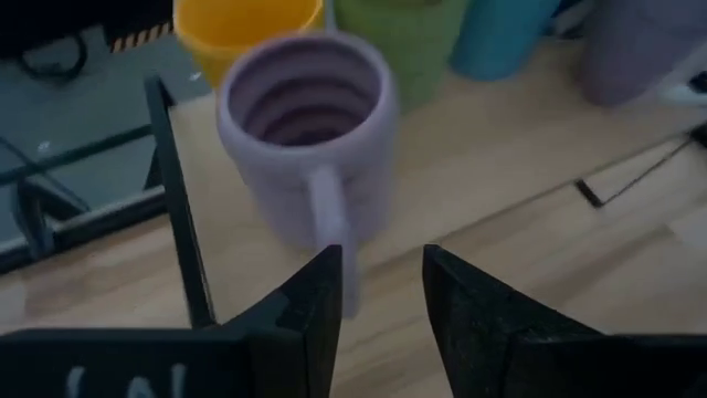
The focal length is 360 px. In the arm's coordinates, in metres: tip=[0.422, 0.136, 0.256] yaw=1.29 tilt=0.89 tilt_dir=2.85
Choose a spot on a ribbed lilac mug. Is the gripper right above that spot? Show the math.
Ribbed lilac mug: at (307, 122)
Where the gripper would land: (363, 368)
Offset right in the picture ≈ -0.036 m
Offset up in the picture ≈ 0.101 m
Picture right, in the arm's axes = (cos(yaw), sin(yaw)) = (cos(1.29), sin(1.29)) = (0.277, 0.961)
Picture up, in the arm's axes = (-sin(yaw), cos(yaw)) = (-0.961, 0.277)
Move = offset right * picture right + offset up * picture up = -0.036 * (0.277, 0.961) + 0.101 * (-0.961, 0.277) = (-0.107, -0.007) m
Goal = tip + move = (0.422, 0.136) + (-0.107, -0.007) = (0.315, 0.129) m
Distance to move = sqrt((-0.107)^2 + (-0.007)^2) = 0.107 m
Lined up (within 0.02 m)? 0.107 >= 0.02, so no
